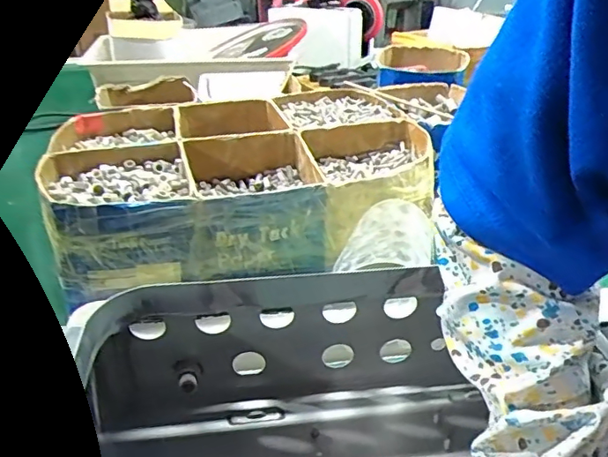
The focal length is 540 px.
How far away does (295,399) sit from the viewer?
429 mm

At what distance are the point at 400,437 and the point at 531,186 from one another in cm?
23.6

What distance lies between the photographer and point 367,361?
43.9 centimetres

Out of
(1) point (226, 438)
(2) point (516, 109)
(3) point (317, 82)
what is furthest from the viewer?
(3) point (317, 82)

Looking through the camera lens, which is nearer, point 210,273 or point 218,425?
point 218,425

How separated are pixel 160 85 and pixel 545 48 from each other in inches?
25.51

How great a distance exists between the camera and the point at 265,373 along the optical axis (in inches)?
17.06

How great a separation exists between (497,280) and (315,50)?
0.801 m

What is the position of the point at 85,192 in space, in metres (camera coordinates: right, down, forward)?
(-0.202, -0.033, 0.502)

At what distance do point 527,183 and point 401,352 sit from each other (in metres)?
0.222

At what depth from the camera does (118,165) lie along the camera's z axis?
1.782ft

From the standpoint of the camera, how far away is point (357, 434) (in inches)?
15.99

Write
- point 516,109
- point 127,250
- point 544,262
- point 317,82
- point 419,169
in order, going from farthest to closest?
point 317,82, point 419,169, point 127,250, point 544,262, point 516,109

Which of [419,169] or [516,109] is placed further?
[419,169]

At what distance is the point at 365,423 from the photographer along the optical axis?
413 mm

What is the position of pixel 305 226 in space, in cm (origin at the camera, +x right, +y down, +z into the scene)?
(0.1, -0.2, 49.3)

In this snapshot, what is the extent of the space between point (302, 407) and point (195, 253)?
16.2 cm

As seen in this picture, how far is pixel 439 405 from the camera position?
16.79 inches

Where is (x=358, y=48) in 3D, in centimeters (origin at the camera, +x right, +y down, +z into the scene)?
(11.3, -37.6, 112.9)

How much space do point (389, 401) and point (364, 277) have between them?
12.9cm

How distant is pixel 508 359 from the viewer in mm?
277

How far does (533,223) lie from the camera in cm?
25.6

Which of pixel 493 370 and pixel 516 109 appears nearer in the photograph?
pixel 516 109
